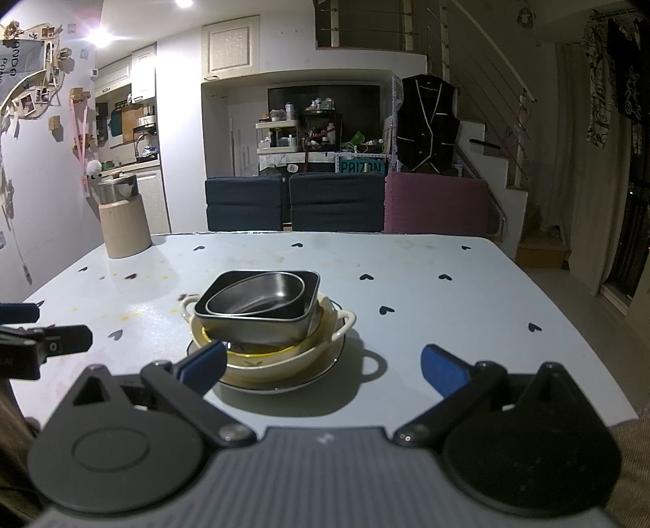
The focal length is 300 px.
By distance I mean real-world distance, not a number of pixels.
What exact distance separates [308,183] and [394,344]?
2.957ft

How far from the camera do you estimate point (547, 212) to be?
2.352 metres

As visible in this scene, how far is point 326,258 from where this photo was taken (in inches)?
26.14

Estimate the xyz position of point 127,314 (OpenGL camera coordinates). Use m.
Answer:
(-0.368, -0.070, -0.469)

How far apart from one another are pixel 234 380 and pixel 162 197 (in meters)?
2.589

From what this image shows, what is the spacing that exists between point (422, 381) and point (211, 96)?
8.548ft

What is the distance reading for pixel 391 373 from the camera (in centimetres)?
35.9

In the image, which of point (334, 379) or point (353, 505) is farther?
point (334, 379)

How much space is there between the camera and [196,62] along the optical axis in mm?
1755

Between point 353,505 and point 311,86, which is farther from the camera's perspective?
point 311,86

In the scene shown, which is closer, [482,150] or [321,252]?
[321,252]

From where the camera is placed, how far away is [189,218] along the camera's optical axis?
2411 mm

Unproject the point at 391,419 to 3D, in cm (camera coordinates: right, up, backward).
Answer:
(7.0, -15.4, -29.5)

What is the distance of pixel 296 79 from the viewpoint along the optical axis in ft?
6.741

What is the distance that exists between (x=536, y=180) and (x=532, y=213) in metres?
0.334

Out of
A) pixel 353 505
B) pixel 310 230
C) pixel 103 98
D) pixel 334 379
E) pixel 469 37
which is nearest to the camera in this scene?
pixel 353 505

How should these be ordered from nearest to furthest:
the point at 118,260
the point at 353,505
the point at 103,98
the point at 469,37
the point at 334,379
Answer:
the point at 353,505, the point at 334,379, the point at 118,260, the point at 469,37, the point at 103,98

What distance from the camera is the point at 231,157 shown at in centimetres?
257.2

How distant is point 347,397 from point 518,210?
8.185 ft

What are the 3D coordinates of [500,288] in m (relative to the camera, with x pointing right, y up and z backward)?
(0.350, -0.023, -0.534)

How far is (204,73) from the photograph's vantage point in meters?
1.804

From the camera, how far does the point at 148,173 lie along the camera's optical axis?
2.248 meters

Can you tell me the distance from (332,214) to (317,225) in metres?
0.080
